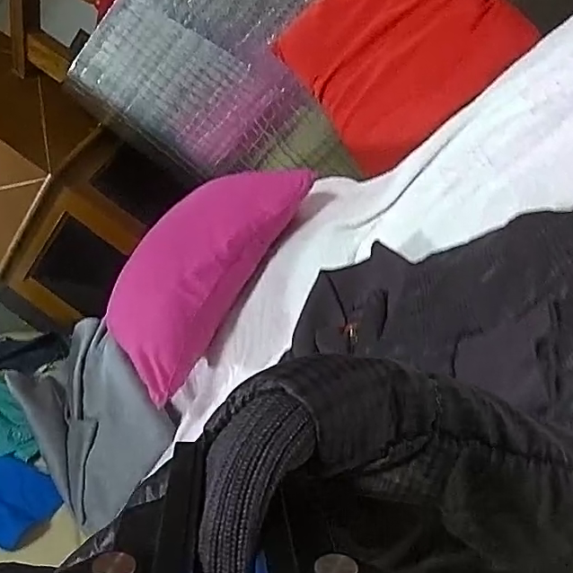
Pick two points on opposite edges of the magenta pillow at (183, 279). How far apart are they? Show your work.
True size ≈ 36.3 cm
Opposite edges: (131, 359), (253, 172)
Size in the image = √((253 - 131)² + (359 - 172)²) = 223 px
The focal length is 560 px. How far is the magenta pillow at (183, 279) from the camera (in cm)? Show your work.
Distance = focal length × true size / size in the image = 560 × 36.3 / 223 = 91.2 cm
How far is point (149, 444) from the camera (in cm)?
97.6
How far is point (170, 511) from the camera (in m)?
0.096
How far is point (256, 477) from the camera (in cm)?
10.2
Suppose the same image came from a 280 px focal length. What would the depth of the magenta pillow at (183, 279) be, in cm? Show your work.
Distance = focal length × true size / size in the image = 280 × 36.3 / 223 = 45.6 cm
